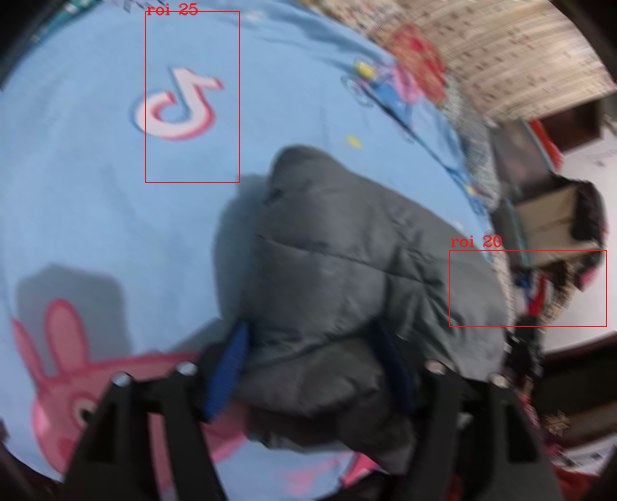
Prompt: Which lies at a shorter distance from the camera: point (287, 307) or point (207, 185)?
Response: point (287, 307)

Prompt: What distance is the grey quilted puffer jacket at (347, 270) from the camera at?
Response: 10.5cm

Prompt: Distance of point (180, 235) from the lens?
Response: 12.7cm

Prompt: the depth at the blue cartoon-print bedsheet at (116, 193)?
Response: 10.5cm

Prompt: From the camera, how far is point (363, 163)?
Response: 28.0cm

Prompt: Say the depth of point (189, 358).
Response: 11.1cm

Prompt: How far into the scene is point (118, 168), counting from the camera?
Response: 10.7cm

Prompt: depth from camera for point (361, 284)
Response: 10.7cm

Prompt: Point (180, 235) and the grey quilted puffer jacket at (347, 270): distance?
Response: 9.8cm

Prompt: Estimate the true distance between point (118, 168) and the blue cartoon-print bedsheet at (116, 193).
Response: 1.9cm

